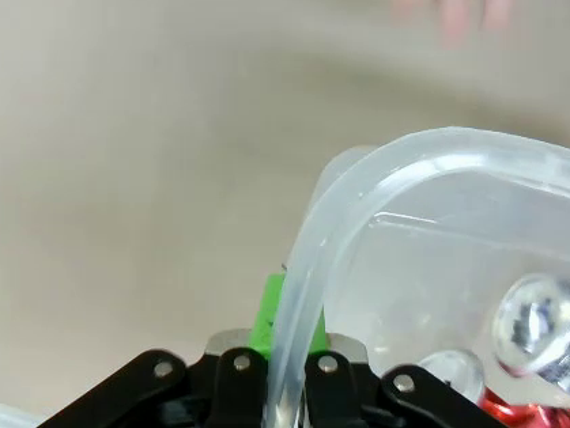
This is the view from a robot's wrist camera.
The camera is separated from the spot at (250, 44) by 32.5cm.
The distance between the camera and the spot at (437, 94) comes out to 34.6cm.
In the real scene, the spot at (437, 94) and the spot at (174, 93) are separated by 19.1cm, point to point.
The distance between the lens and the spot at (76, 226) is 35.4cm.
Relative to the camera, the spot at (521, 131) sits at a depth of 35.9cm.
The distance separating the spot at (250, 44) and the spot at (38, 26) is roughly 15.7cm.
